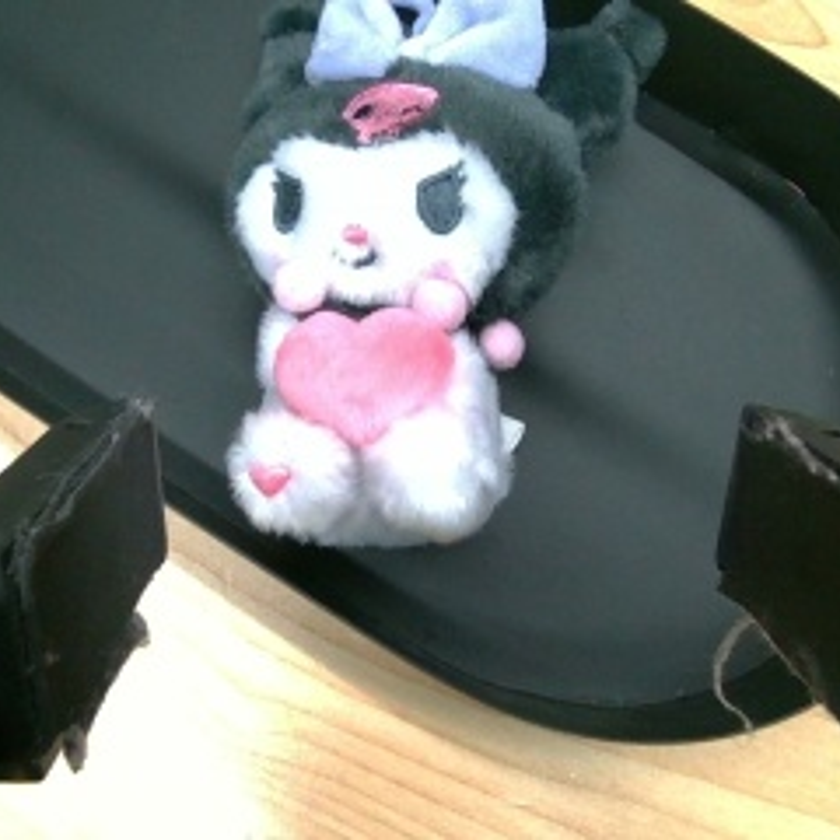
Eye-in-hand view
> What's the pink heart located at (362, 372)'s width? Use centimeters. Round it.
3 centimetres
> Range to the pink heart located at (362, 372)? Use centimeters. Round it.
13 centimetres
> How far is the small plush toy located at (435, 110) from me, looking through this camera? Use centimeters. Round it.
14 centimetres
